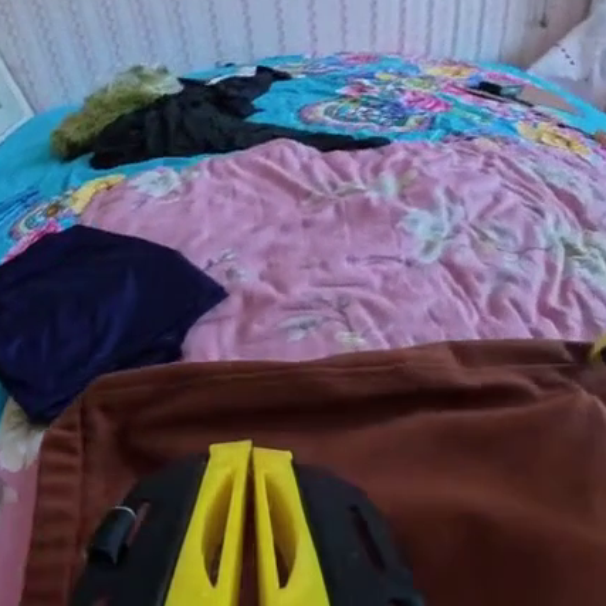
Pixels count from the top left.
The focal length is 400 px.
### Quick one: depth of the pink floral bedspread at 425,232?
56.8 cm

### What distance separates point 217,87 from the camera?
114.4 cm

